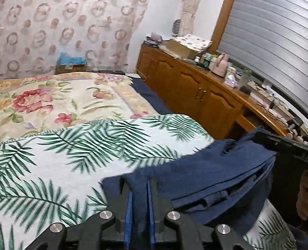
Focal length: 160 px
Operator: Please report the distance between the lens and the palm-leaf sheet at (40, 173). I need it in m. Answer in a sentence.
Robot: It's about 0.166 metres away.
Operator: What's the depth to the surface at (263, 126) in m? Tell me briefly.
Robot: Maybe 1.007 metres.
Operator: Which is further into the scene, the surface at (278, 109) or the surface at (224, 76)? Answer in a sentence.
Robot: It's the surface at (224, 76).
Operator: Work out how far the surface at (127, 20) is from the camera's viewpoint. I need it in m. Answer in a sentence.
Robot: It's about 1.591 metres away.
